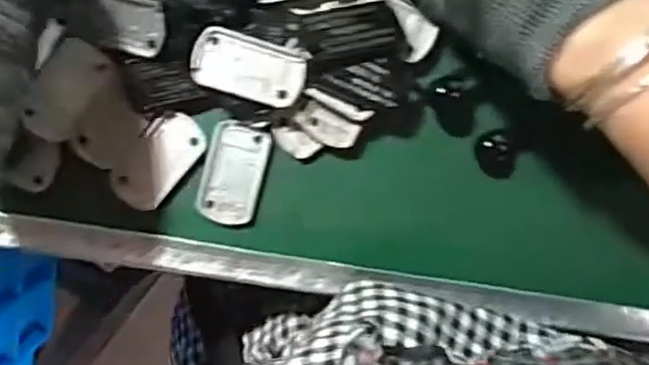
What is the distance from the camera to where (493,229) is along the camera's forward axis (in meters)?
0.383

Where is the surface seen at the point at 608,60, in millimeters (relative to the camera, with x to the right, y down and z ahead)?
(104, -45, 251)

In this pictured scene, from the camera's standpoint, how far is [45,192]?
1.153 feet

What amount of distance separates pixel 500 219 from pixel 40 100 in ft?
0.823

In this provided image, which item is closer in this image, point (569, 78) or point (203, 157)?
point (569, 78)

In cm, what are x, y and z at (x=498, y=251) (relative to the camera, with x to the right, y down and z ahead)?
(9.8, 3.9, 38.3)

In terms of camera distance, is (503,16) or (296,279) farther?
(296,279)

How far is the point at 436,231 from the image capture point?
0.398 m

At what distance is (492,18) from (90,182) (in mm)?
214

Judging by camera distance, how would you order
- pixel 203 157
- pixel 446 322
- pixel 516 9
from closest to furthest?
pixel 516 9 → pixel 446 322 → pixel 203 157

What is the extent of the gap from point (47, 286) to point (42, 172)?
32.2cm

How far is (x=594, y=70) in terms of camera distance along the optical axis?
0.833 feet

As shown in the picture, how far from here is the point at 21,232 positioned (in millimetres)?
353

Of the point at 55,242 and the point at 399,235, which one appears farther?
the point at 399,235

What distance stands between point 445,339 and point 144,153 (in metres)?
0.176

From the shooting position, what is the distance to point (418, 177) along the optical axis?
398 millimetres

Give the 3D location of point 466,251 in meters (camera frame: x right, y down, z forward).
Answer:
(0.081, 0.040, 0.391)

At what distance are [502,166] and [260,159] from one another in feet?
0.411

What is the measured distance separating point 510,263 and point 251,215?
146 mm

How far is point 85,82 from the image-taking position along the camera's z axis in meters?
0.343

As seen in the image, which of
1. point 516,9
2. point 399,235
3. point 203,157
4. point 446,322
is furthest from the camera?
point 399,235

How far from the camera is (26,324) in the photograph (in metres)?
0.606

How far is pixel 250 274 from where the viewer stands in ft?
1.187
